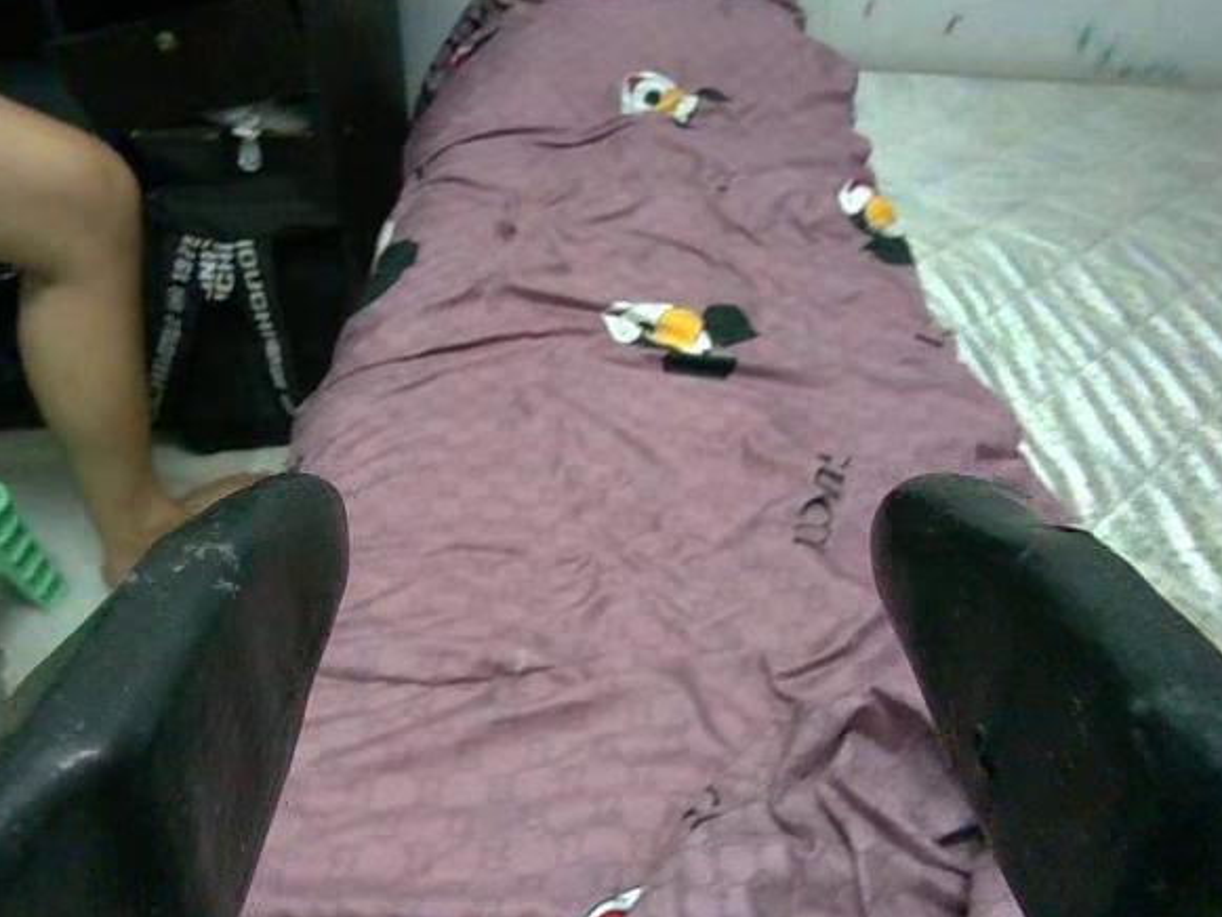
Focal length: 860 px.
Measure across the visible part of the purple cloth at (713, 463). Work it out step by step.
True size ≈ 49.5 cm
Opposite edges: (303, 463), (1019, 463)
Apparent size = 1019 - 303 = 716 px
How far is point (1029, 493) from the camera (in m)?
0.571
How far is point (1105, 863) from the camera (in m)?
0.063
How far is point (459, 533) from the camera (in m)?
0.538
